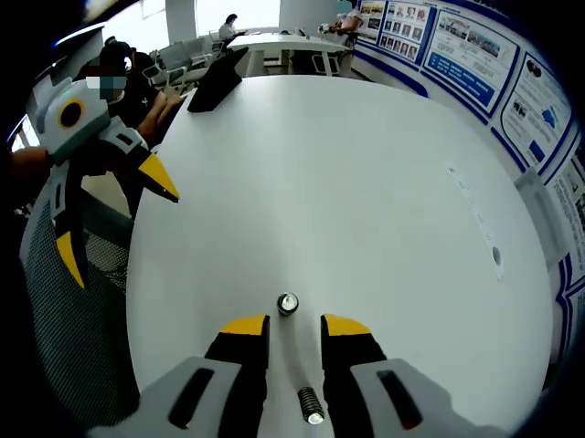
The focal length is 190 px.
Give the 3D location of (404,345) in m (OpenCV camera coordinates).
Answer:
(0.116, 0.129, 0.152)

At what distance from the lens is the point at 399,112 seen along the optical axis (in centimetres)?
40.7

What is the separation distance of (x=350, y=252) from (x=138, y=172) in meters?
0.220

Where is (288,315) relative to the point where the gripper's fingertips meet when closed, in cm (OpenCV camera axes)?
(-1.1, 2.3, 4.1)

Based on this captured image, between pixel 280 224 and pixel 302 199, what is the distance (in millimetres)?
44

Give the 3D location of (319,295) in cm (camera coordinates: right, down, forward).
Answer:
(2.3, 6.9, 17.8)

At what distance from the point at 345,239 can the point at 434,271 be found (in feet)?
0.430

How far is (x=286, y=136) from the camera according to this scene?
0.294 meters

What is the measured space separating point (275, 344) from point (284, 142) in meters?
0.275

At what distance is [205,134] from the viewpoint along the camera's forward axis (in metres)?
0.294

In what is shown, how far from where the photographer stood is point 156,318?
14.8cm

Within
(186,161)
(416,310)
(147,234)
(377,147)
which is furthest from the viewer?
(377,147)

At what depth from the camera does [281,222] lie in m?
0.215

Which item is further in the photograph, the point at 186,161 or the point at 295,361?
the point at 186,161

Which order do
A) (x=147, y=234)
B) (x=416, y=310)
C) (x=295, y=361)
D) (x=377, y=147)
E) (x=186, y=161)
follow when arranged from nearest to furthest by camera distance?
(x=295, y=361) → (x=416, y=310) → (x=147, y=234) → (x=186, y=161) → (x=377, y=147)

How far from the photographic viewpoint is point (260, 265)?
189 mm

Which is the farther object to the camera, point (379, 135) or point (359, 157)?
point (379, 135)

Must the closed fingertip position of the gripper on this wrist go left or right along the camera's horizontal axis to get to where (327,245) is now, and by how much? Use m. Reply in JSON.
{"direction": "right", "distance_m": 0.030}

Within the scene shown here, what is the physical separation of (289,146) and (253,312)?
237mm

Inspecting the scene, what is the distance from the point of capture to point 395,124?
0.362 m

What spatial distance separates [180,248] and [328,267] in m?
0.165

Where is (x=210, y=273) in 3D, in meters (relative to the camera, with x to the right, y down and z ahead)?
(-0.087, 0.050, 0.181)

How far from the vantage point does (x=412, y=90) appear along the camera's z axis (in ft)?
5.652

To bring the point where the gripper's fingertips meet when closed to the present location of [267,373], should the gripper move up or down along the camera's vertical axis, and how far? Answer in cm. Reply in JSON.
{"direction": "down", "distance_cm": 7.5}

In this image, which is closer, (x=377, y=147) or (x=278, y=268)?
(x=278, y=268)

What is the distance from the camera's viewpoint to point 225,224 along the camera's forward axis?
0.208 metres

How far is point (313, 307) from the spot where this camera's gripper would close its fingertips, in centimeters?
5.1
